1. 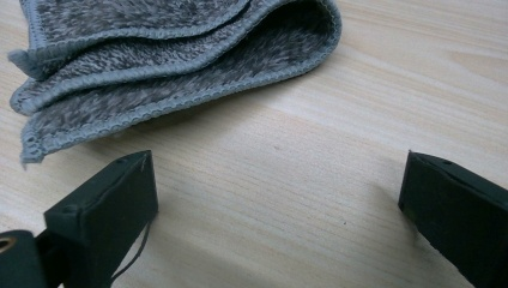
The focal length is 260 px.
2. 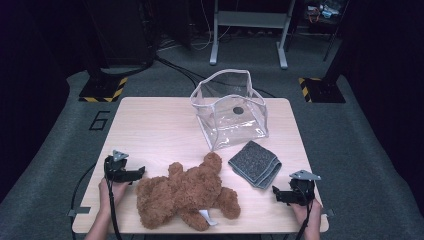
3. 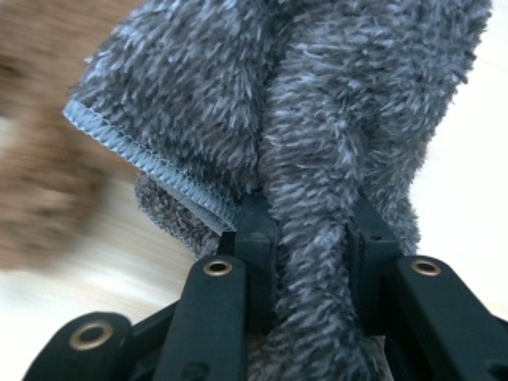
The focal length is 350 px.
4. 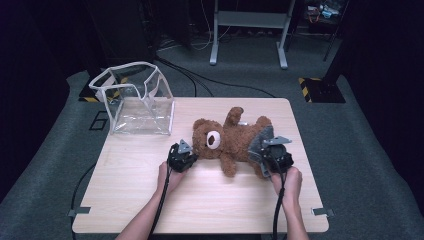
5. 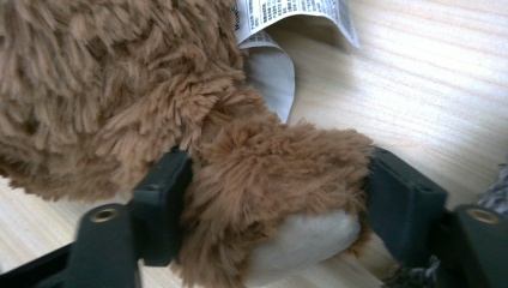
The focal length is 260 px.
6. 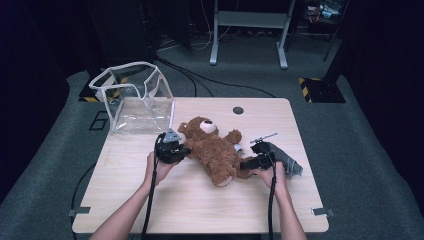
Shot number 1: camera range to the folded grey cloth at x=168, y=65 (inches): 4.3
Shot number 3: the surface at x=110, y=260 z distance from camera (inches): 7.6
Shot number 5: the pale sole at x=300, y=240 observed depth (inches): 3.2
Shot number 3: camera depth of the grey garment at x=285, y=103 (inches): 3.4
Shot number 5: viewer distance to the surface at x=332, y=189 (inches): 3.3
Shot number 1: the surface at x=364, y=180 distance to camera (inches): 4.2
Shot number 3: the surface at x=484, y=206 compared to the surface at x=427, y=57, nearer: surface at x=427, y=57
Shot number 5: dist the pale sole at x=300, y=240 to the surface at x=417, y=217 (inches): 1.3
